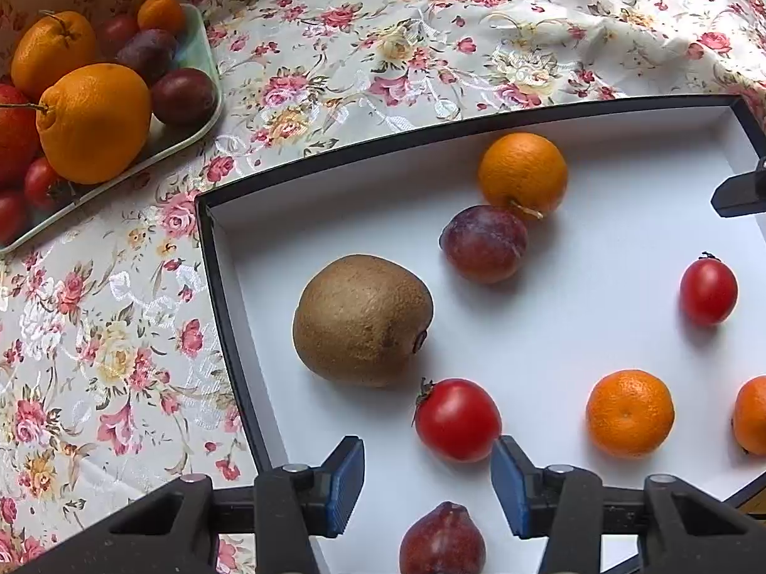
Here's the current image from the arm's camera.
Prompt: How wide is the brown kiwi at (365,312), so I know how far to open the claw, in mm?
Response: Around 51 mm.

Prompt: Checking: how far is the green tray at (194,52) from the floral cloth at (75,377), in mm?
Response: Around 214 mm.

